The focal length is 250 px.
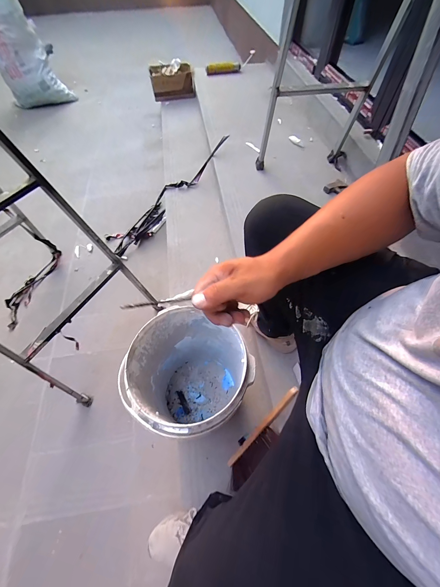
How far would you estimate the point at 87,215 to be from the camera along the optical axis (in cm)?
164.8

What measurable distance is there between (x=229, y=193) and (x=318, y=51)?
1.298 m

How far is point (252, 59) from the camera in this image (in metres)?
1.905

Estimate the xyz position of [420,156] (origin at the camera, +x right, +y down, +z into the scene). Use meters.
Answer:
(0.251, -0.171, 0.315)

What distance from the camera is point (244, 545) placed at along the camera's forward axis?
1.096ft

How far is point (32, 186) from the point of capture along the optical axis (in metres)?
0.698

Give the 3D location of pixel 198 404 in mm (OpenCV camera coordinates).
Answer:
(-79, 398, 899)

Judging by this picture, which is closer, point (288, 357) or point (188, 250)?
point (288, 357)

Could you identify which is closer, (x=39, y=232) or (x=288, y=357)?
(x=288, y=357)

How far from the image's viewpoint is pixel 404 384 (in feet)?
0.891

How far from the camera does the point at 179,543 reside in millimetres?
664

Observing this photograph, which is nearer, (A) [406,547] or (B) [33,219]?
(A) [406,547]

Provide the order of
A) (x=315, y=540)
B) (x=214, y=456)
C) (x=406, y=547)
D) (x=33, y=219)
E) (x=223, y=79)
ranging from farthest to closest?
(x=223, y=79) → (x=33, y=219) → (x=214, y=456) → (x=315, y=540) → (x=406, y=547)

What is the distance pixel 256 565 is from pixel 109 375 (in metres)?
0.961

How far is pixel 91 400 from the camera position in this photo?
1.049 metres

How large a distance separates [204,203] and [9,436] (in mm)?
1900

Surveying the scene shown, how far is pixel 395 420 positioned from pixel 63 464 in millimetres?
1088

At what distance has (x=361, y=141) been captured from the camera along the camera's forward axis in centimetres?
128.4

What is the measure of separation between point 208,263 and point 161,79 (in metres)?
1.571

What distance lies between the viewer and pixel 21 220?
1.157 m

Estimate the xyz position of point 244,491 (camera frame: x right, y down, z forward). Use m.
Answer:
(0.036, 0.293, 0.374)

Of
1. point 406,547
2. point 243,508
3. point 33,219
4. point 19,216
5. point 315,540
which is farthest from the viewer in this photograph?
point 33,219

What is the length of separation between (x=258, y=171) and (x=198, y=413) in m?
1.212
